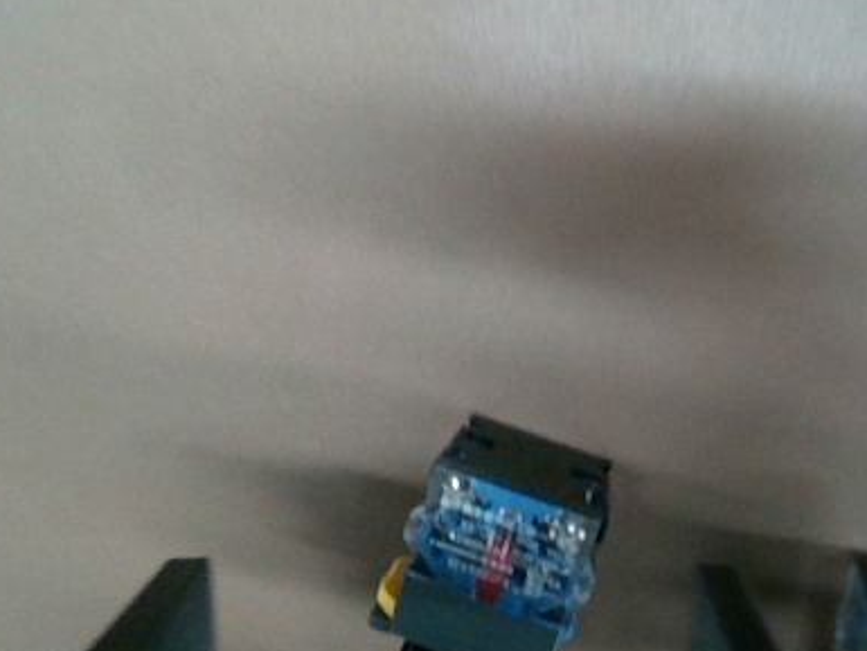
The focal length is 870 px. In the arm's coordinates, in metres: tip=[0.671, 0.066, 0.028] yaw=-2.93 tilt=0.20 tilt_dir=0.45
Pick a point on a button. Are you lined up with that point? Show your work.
Button: pixel (492, 600)
Spot straight below the gripper: (462, 584)
Error right in the image ≈ 0.005 m
Error up in the image ≈ -0.003 m
Image right, in the arm's axes = (cos(yaw), sin(yaw)) = (cos(-2.93), sin(-2.93)) = (-0.978, -0.210)
Image up, in the arm's axes = (-sin(yaw), cos(yaw)) = (0.210, -0.978)
Move = error right × image right + error up × image up = 0.005 × (-0.978, -0.210) + (-0.003) × (0.210, -0.978) = (-0.006, 0.002) m
Goal = tip + move = (0.671, 0.066) + (-0.006, 0.002) = (0.665, 0.068) m
Length of the move = √((-0.006)² + 0.002²) = 0.006 m
Lined up (within 0.02 m)? 0.006 < 0.02, so yes
